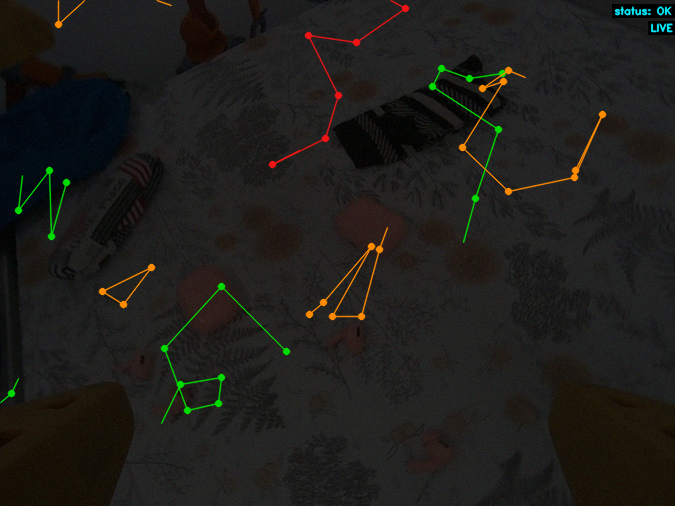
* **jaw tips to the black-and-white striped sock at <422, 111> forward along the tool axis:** 0.383 m.
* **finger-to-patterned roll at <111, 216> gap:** 0.397 m.
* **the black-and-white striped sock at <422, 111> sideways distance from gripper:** Right 0.086 m.
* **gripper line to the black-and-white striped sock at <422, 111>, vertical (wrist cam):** Up 0.013 m.
